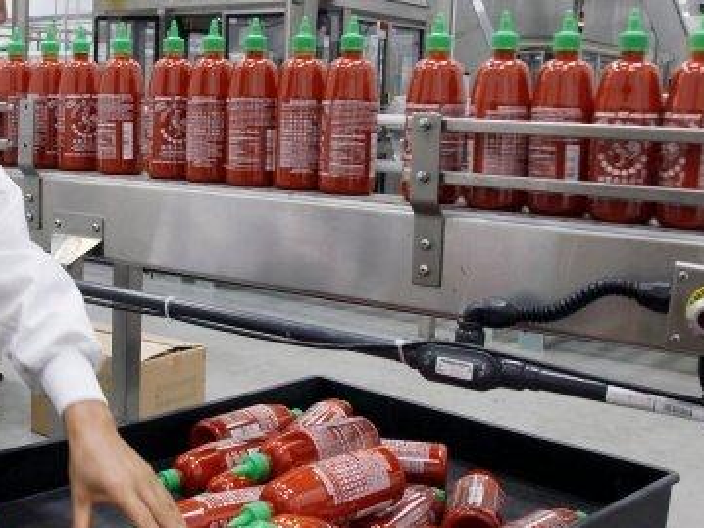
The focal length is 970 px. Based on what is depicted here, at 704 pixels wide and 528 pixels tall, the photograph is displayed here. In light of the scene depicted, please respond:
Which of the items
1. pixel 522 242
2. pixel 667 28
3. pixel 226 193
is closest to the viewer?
pixel 522 242

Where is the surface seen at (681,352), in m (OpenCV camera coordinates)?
(0.37, 0.10, 1.18)

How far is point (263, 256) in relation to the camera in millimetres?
1455

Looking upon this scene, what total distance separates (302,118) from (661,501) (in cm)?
71

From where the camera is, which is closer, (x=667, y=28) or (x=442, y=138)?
(x=442, y=138)

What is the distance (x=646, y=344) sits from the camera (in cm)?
121

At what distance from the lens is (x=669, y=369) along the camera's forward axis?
5237mm

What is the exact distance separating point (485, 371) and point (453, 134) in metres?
0.32

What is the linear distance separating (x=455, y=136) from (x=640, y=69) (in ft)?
0.79

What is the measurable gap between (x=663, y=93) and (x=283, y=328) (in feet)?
2.07

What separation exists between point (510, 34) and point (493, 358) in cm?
44

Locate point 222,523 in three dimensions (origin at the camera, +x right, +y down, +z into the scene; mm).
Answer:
(-154, 306, 1146)

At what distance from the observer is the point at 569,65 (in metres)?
1.29

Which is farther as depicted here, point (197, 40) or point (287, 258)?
point (197, 40)

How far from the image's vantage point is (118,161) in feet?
5.61

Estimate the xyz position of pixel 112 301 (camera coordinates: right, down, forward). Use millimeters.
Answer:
(-426, 67, 1697)

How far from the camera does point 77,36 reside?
71.5 inches

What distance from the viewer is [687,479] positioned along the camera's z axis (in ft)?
12.1

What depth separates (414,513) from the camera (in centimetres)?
126

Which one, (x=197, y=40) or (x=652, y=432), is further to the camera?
(x=197, y=40)

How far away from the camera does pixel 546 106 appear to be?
4.26 ft

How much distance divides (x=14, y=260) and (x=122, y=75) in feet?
1.55

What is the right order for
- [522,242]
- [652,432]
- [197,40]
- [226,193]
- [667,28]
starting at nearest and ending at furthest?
[522,242], [226,193], [652,432], [197,40], [667,28]
